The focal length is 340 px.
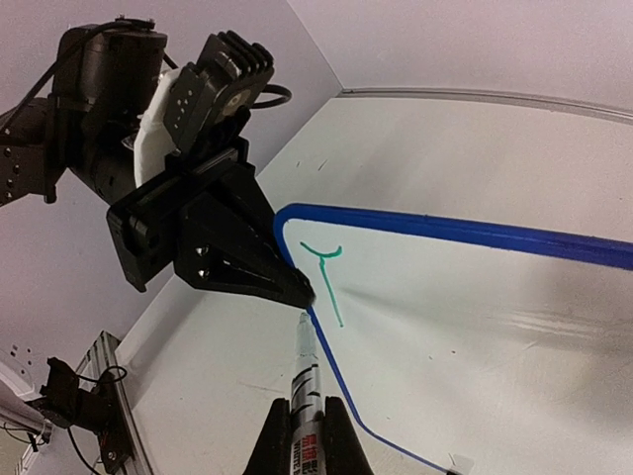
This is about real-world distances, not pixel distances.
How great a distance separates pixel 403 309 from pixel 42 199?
591mm

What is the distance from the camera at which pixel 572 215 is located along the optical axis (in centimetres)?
27.1

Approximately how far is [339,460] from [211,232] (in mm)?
124

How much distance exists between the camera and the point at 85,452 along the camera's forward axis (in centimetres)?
41.3

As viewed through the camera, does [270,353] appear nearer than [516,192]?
No

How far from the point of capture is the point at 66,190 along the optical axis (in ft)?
1.558

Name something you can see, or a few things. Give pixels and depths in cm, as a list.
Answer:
- marker [305, 381]: 10.0 cm
- whiteboard [475, 327]: 10.8 cm

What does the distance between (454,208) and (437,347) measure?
271mm

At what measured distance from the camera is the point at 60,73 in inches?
6.22

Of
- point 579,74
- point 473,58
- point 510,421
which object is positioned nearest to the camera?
point 510,421

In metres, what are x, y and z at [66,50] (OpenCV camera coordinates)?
(-0.148, -0.115, 0.149)

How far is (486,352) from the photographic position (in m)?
0.111

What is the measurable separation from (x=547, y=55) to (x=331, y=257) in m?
0.453

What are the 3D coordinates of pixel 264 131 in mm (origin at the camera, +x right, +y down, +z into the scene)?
(-92, -221, 673)

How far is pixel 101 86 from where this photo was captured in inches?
6.51

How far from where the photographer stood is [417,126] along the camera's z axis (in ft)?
1.603

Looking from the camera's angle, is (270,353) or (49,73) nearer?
(49,73)

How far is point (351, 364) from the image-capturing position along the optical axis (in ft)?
0.637
